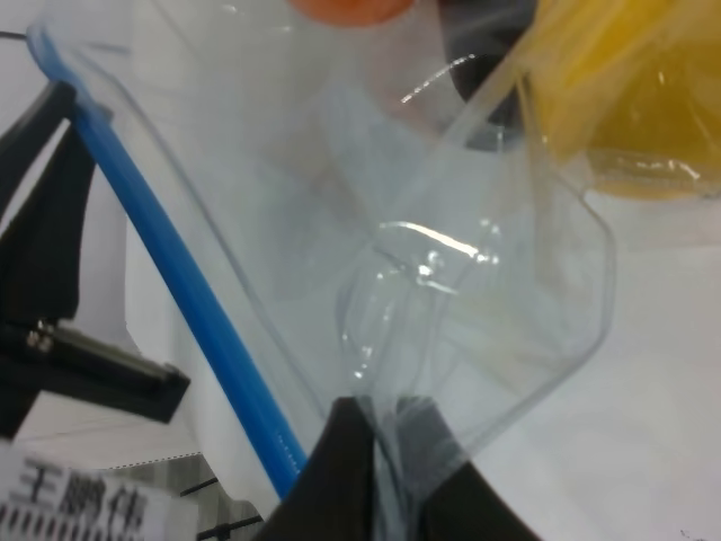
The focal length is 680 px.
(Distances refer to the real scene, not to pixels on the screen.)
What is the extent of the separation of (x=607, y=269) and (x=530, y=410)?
0.196ft

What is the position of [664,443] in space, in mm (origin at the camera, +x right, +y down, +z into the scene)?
(89, 49, 199)

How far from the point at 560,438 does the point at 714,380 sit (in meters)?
0.06

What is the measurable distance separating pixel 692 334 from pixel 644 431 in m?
0.03

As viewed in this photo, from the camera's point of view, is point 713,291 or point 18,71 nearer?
point 713,291

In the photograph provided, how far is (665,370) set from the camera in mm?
199

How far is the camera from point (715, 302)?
186mm

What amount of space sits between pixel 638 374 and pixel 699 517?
0.138 feet

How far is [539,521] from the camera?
0.24 metres

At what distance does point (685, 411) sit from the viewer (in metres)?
0.19

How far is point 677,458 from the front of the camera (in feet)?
0.64

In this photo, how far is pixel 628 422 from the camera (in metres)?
0.21

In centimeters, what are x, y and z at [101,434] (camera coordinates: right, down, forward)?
(-62.7, 39.1, 167.8)

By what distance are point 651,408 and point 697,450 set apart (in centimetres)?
1.7

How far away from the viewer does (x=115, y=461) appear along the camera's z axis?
66.88 inches

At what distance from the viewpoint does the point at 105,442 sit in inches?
66.33

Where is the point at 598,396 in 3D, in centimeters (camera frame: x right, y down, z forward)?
(7.8, 3.9, 22.0)

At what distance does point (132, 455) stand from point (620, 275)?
1.71m

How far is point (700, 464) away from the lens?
18.9 cm
